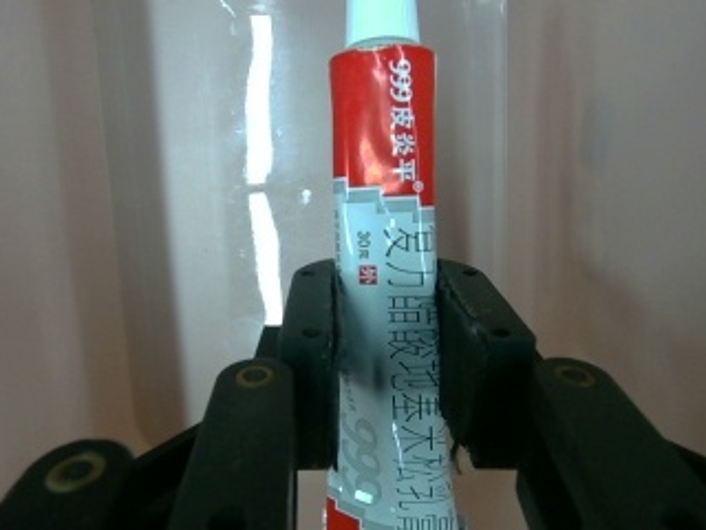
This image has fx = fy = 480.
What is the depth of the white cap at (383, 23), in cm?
9.9
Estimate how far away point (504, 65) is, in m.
0.162
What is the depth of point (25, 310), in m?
0.187
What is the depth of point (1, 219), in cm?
18.2
